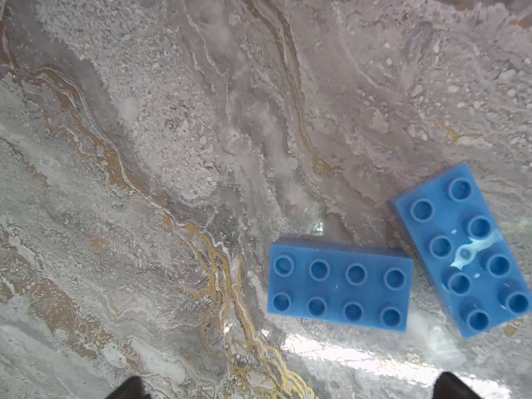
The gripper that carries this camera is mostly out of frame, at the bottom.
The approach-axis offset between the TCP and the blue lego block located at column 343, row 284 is 0.043 meters.
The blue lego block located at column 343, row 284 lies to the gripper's right.
